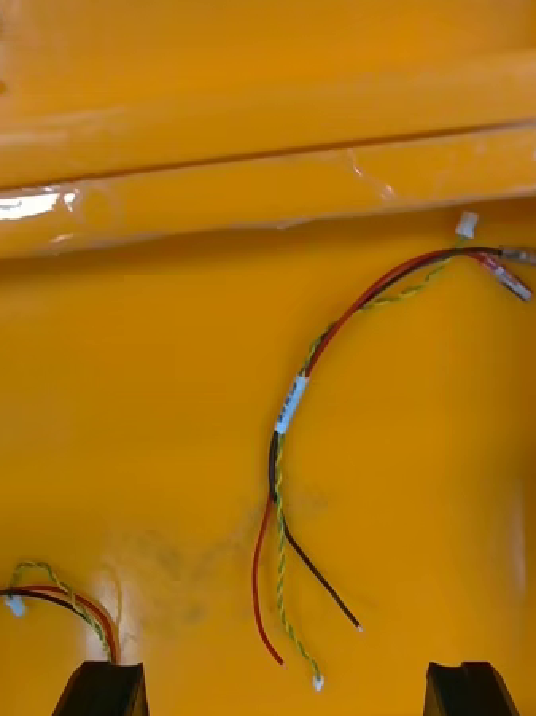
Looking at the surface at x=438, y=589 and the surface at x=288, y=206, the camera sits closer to the surface at x=288, y=206.
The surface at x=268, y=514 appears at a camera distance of 24.9 cm.
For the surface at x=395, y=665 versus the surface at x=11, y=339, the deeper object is the surface at x=395, y=665.
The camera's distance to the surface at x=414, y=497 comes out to 24.7 cm.
